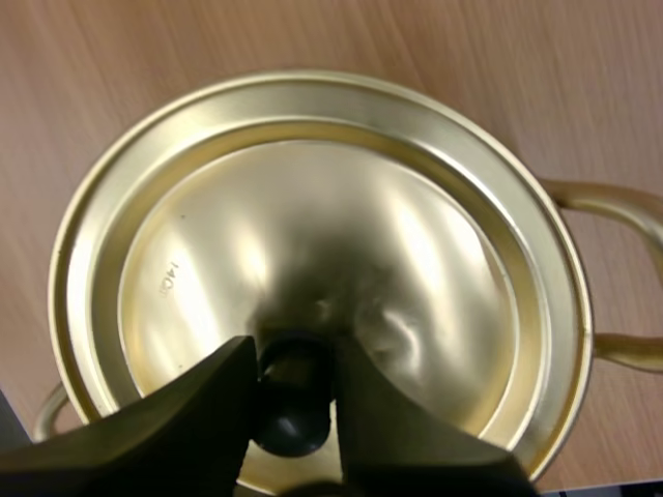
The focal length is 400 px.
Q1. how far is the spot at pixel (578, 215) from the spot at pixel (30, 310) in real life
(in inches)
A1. 12.5

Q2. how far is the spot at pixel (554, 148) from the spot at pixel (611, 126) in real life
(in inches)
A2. 0.9

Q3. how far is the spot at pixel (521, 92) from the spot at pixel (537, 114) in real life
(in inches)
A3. 0.4

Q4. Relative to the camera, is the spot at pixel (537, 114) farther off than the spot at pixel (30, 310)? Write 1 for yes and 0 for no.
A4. 0

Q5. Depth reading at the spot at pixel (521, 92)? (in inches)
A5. 6.6

